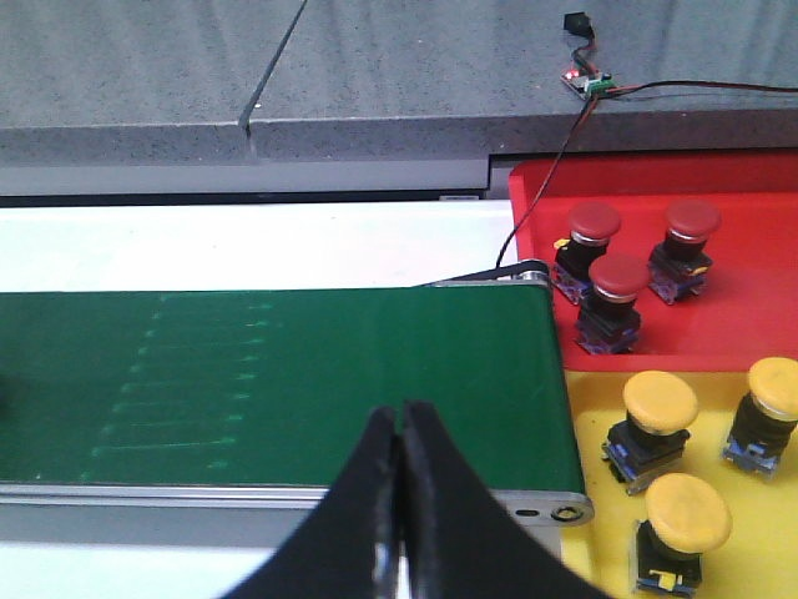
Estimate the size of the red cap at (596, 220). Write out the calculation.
Actual size ≈ 3.6 cm
Endpoints: (569, 220), (620, 220)
Size in the image = 620 - 569 = 51 px
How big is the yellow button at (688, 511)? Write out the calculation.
Actual size ≈ 3.5 cm
Endpoints: (653, 529), (719, 496)
Size in the image = sqrt((719 - 653)^2 + (529 - 496)^2) = 74 px
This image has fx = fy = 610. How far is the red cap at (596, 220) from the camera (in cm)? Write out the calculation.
Depth = focal length * actual size / size in the image = 610 * 3.6 / 51 = 43.1 cm
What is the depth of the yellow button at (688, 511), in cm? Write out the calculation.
Depth = focal length * actual size / size in the image = 610 * 3.5 / 74 = 28.9 cm
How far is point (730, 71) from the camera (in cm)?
54.7
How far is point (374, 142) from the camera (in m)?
0.553
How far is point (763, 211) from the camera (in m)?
0.547
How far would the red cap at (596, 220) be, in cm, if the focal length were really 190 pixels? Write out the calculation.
Depth = focal length * actual size / size in the image = 190 * 3.6 / 51 = 13.4 cm
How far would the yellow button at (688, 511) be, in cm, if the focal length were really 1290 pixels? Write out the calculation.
Depth = focal length * actual size / size in the image = 1290 * 3.5 / 74 = 61.0 cm
